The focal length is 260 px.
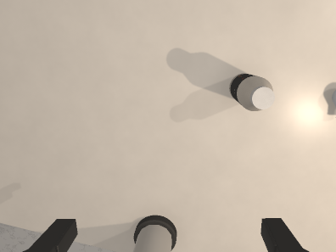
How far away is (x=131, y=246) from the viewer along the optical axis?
1.889 ft

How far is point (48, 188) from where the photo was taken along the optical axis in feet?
1.826

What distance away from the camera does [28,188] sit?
561 millimetres

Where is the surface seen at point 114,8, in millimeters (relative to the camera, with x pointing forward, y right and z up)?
(457, -91, 204)

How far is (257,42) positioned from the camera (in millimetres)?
448

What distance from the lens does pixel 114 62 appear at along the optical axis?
0.480 meters

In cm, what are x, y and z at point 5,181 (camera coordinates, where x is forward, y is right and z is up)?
(56.1, -33.3, -11.4)

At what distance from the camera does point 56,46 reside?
19.03 inches

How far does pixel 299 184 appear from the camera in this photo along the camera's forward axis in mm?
506

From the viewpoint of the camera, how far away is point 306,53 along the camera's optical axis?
17.50 inches

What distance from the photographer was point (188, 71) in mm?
472

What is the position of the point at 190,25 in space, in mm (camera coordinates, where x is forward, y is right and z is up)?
(452, 41, 176)
